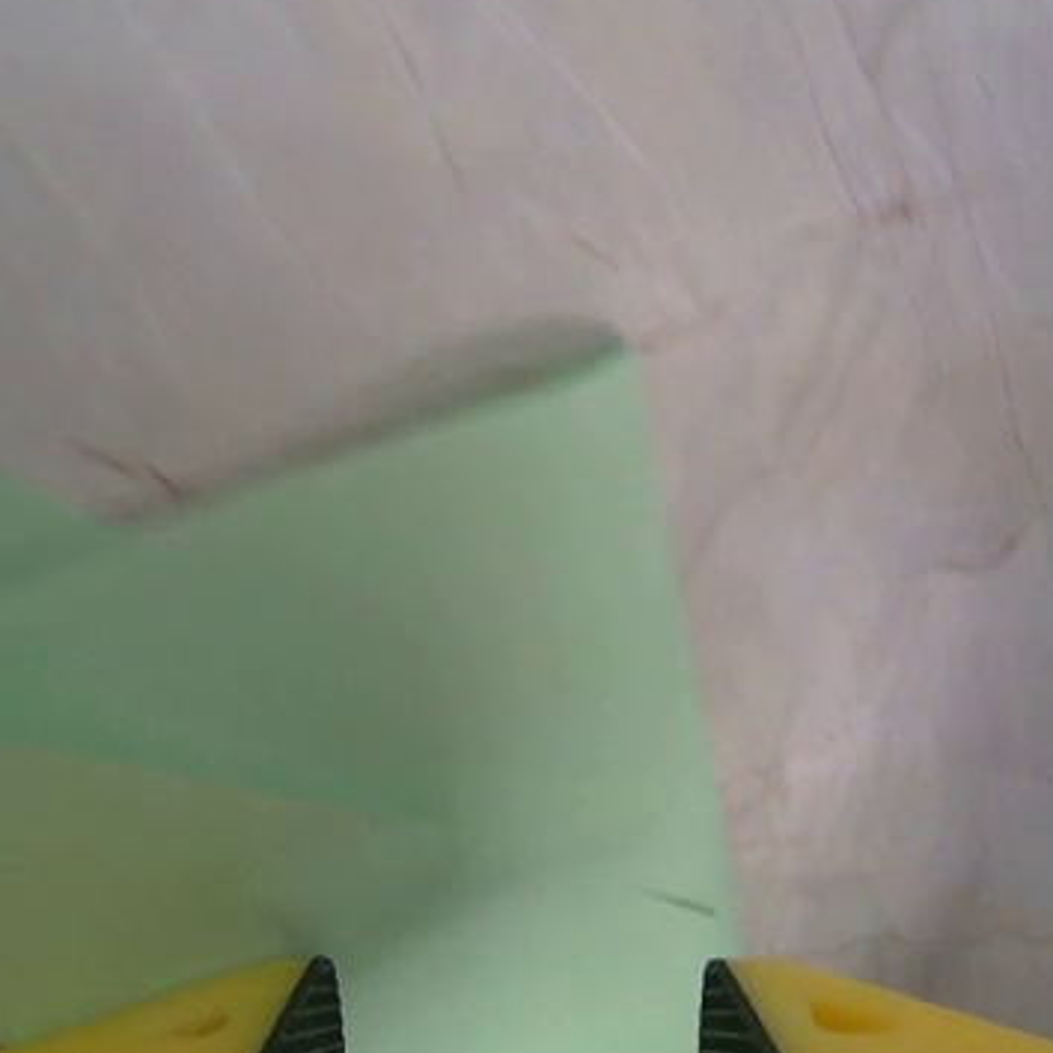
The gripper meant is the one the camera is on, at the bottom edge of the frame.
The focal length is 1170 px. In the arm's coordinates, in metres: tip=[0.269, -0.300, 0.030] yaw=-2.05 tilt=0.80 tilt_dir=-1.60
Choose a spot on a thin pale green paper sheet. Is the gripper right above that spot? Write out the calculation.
Thin pale green paper sheet: at (25, 736)
Spot straight below the gripper: (414, 965)
Offset right in the picture ~ -0.032 m
Offset up in the picture ~ 0.026 m
Picture right, in the arm's axes = (cos(yaw), sin(yaw)) = (cos(-2.05), sin(-2.05)) = (-0.461, -0.887)
Picture up, in the arm's axes = (-sin(yaw), cos(yaw)) = (0.887, -0.461)
Move = offset right * picture right + offset up * picture up = -0.032 * (-0.461, -0.887) + 0.026 * (0.887, -0.461) = (0.038, 0.016) m
New position = tip + move = (0.269, -0.300) + (0.038, 0.016) = (0.307, -0.284) m
Distance to move = sqrt(0.038**2 + 0.016**2) = 0.041 m
Lined up (within 0.02 m)? 0.041 >= 0.02, so no
